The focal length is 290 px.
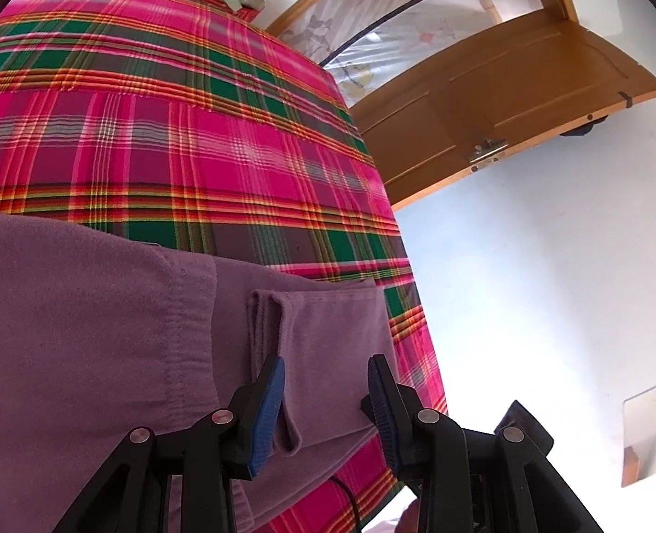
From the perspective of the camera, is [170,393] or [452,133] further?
[452,133]

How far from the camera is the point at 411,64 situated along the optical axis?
4.861 ft

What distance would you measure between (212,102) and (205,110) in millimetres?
20

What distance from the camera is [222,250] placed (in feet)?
0.663

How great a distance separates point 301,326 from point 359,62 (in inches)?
74.28

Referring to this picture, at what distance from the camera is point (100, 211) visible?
0.137 metres

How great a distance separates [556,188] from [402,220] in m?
0.842

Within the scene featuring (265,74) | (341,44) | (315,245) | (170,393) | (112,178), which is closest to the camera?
(170,393)

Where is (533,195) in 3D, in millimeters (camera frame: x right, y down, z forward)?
(930, -343, 1015)

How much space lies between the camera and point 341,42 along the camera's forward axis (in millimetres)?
1335

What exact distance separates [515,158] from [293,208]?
1.322 meters

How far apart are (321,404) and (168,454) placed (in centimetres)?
14.3

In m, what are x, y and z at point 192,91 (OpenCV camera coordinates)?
(-0.139, -0.183, 0.228)

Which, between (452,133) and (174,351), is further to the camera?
(452,133)

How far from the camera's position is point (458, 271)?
1.233 m

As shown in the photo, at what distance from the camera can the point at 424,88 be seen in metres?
1.322

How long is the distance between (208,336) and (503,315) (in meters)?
1.253

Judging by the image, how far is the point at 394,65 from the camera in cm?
150.1

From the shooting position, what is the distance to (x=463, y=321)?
1186 mm

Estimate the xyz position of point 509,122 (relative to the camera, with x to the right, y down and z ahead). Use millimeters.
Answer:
(729, -598, 864)

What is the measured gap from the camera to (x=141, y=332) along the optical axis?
107 millimetres

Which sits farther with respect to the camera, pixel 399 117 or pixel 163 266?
pixel 399 117

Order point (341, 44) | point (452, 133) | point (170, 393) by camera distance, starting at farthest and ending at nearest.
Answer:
point (341, 44), point (452, 133), point (170, 393)
